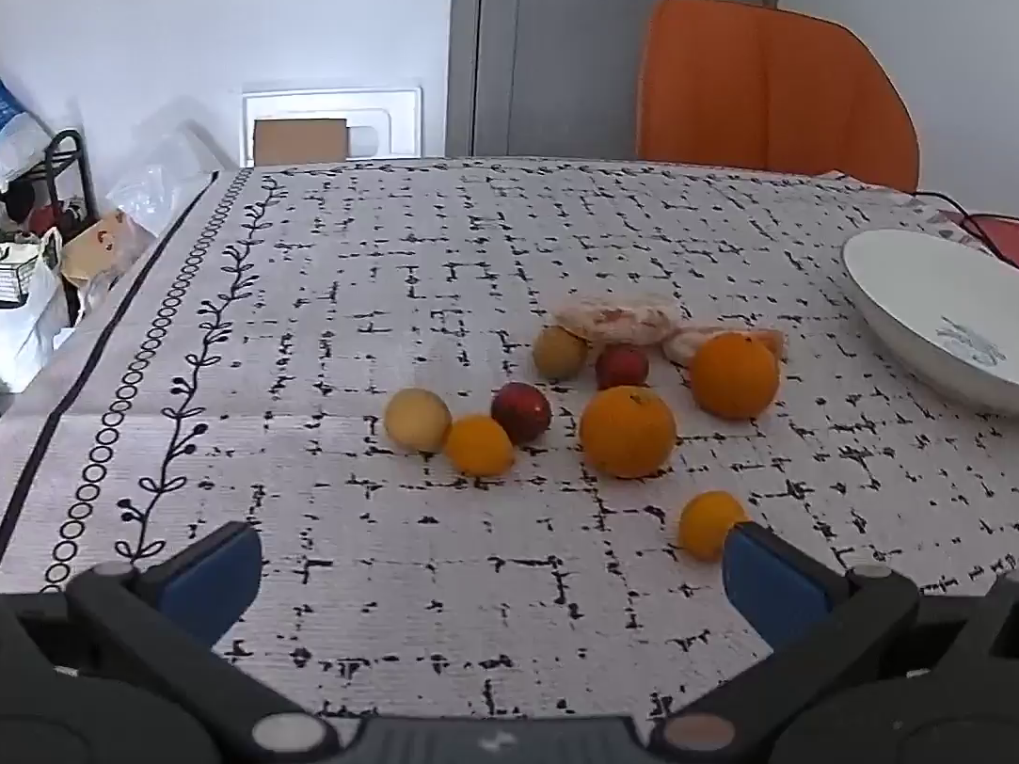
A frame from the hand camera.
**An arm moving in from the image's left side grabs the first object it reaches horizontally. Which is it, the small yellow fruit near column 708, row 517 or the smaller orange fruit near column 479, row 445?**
the smaller orange fruit

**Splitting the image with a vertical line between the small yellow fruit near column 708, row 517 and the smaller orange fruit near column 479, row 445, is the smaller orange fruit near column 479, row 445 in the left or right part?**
left

